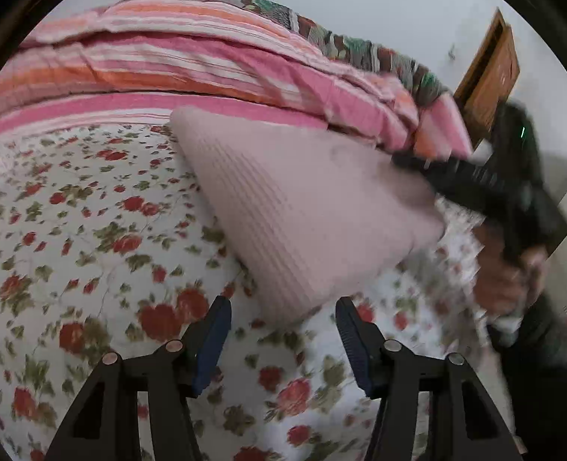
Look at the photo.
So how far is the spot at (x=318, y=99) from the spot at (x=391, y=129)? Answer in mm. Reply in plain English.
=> A string stretched from the spot at (x=318, y=99) to the spot at (x=391, y=129) would measure 252 millimetres.
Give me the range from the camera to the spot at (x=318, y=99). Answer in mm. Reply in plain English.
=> The distance between the lens and the spot at (x=318, y=99) is 413 millimetres.
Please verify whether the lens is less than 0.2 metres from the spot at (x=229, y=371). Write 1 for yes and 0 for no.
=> 1
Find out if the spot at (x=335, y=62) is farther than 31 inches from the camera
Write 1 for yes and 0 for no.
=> 0
